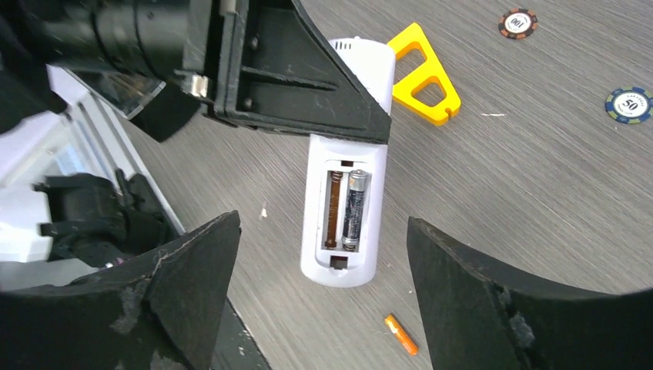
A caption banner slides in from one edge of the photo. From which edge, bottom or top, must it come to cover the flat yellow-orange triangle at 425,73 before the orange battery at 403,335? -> Top
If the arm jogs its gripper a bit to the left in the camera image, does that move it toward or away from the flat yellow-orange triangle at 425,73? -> Away from
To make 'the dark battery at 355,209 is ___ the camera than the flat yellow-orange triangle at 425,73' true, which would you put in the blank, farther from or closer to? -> Closer to
